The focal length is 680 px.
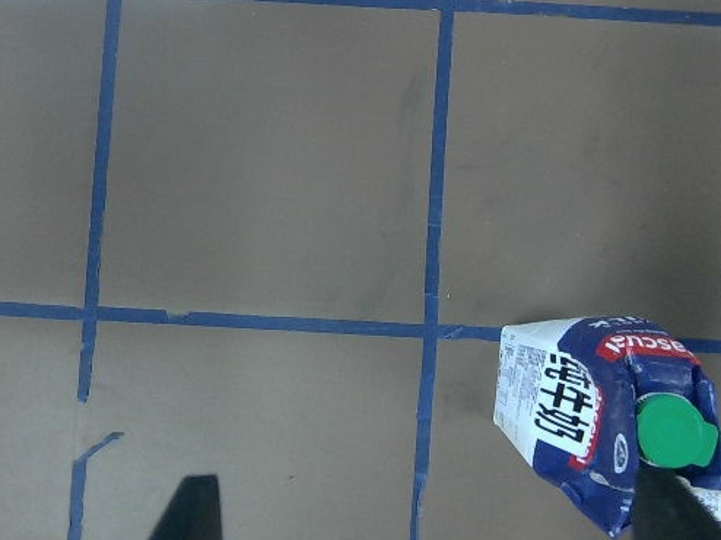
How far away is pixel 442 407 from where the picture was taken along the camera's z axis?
1.600 ft

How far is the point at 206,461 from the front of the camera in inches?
19.34

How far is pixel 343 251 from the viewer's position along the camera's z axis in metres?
0.49

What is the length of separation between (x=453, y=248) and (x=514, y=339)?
80 mm

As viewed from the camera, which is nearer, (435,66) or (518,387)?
(518,387)

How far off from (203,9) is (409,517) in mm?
392

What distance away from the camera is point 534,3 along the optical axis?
1.575 ft

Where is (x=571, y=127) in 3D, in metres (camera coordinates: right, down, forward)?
(0.152, -0.102, 0.482)

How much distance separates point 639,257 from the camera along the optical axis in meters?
0.48

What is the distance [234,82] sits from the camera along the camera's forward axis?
1.590 ft

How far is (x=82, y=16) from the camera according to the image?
0.48 meters

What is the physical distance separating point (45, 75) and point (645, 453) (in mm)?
455

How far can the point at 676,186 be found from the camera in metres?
0.48

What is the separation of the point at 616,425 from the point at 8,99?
1.488 feet

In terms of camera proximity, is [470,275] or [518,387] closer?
[518,387]

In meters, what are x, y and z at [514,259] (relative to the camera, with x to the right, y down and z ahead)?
(0.110, -0.008, 0.485)

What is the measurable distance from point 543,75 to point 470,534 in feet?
1.09

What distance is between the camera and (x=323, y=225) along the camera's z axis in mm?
486

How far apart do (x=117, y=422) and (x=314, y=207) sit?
0.21 m

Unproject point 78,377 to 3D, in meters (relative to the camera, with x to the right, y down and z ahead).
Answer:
(-0.201, 0.076, 0.491)
